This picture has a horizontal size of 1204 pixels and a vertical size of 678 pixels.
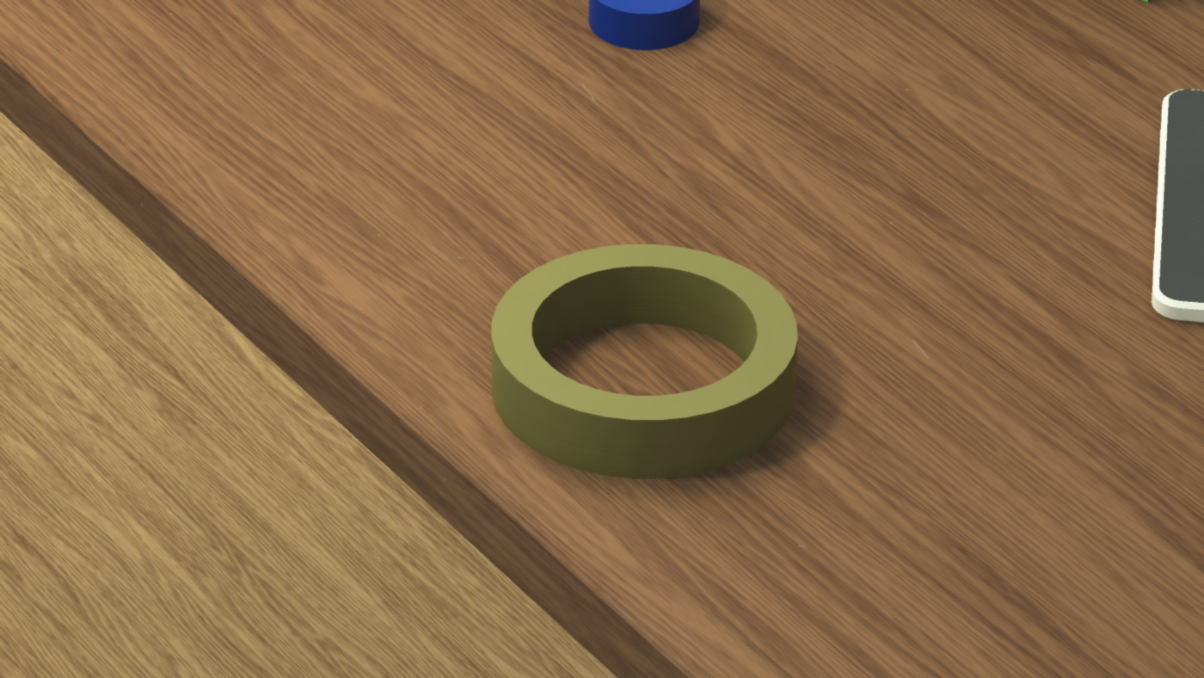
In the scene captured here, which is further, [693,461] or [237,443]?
[237,443]

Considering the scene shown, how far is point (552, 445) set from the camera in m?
1.504

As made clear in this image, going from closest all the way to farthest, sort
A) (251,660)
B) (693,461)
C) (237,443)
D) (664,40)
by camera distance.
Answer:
(693,461)
(664,40)
(251,660)
(237,443)

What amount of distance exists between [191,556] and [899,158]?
138.1 centimetres

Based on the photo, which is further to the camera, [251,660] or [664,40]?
[251,660]

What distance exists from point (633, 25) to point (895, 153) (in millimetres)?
120

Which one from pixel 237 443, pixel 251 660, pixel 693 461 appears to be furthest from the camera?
pixel 237 443

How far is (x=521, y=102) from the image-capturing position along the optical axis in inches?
66.48

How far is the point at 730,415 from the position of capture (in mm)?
1495

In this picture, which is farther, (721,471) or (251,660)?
(251,660)

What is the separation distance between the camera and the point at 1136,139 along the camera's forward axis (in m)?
1.672

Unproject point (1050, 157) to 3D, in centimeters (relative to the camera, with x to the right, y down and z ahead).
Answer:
(16.4, -6.6, 166.2)

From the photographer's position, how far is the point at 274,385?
312.9 cm

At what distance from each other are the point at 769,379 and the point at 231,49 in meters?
0.314

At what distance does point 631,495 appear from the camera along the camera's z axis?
4.895ft

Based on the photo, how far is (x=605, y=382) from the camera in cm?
154.4

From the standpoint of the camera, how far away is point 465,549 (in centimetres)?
298.2

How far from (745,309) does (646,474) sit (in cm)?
7.8

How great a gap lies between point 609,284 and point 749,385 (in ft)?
0.269

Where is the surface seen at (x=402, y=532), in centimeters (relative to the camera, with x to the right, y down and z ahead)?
(-13.1, 12.7, 299.6)

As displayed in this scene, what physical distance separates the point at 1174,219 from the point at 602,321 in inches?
8.32

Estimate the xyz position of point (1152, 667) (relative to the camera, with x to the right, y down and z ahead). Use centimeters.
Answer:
(17.2, 10.3, 142.2)

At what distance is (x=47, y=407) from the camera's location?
3106 mm
